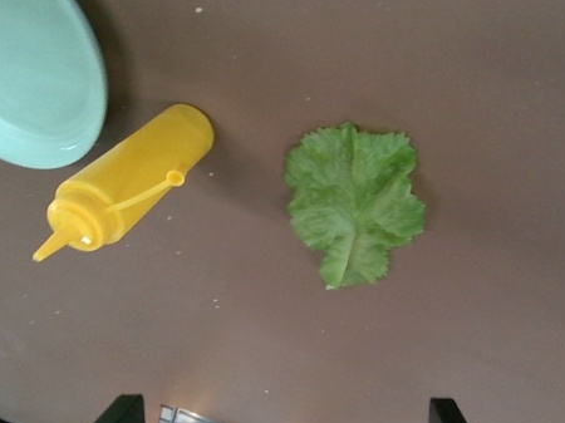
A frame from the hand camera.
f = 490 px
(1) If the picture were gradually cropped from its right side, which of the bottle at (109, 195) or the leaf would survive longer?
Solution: the bottle
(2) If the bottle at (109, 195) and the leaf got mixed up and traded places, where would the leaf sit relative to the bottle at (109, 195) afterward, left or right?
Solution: left
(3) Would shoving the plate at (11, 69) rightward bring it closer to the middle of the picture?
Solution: yes
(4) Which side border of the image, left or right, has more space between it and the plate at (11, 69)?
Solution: right
